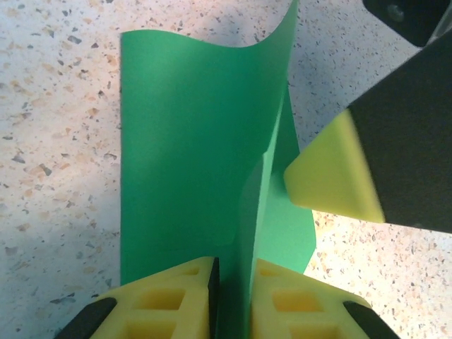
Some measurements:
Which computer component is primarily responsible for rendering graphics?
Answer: The graphics processing unit (GPU)
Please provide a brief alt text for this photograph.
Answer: Yellow gripper fingers at a green sheet
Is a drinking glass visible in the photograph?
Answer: No, there is none.
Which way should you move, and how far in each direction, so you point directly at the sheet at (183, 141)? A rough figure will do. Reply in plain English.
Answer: The lateral and vertical move bringing the gripper in line with the sheet at (183, 141) is 2 cm to the left and 3 cm up.
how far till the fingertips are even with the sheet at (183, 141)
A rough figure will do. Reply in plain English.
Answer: In the gripper's forward direction, the gap from the tips to the sheet at (183, 141) measures 5 cm.
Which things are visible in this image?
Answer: The image shows a bent green sheet, yellow gripper fingers, a yellow and black object, and a speckled surface.
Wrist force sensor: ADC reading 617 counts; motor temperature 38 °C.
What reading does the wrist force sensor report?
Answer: 617 counts
